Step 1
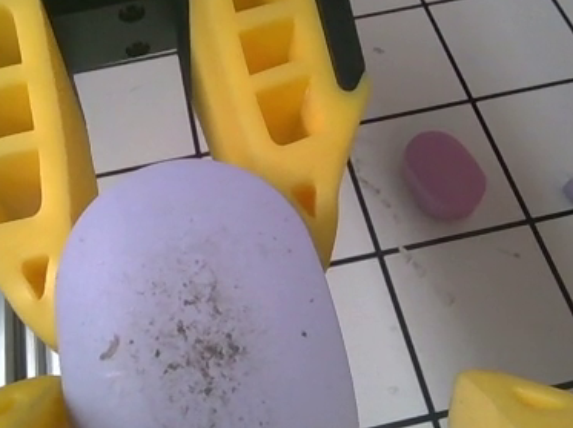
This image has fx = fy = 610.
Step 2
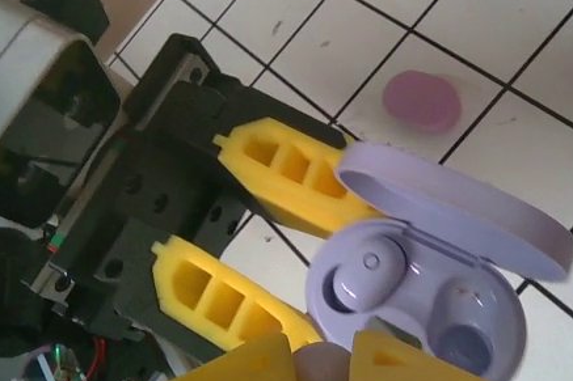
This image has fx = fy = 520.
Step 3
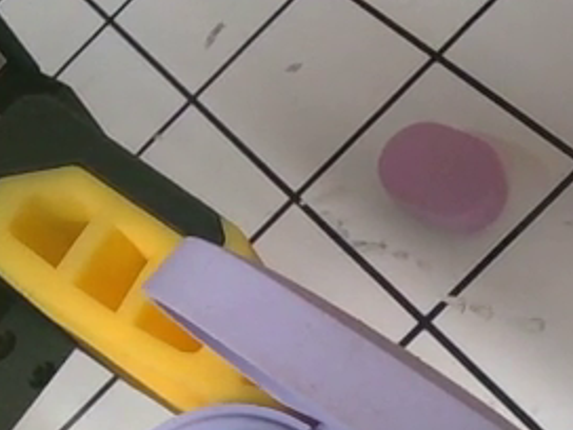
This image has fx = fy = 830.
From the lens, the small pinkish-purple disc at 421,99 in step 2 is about 15.1 inches away.
